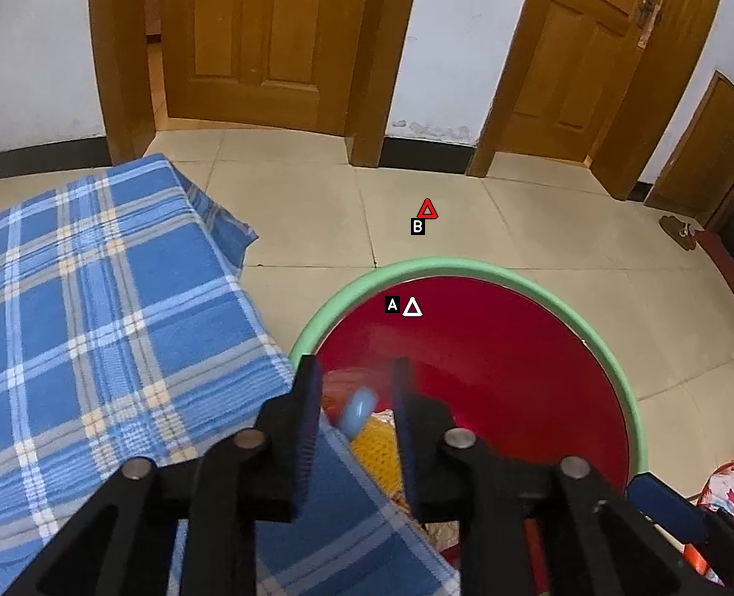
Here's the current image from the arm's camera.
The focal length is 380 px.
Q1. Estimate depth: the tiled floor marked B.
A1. 121.1 cm.

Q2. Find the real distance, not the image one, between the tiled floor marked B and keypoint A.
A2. 99.6 cm.

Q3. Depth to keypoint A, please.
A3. 27.5 cm.

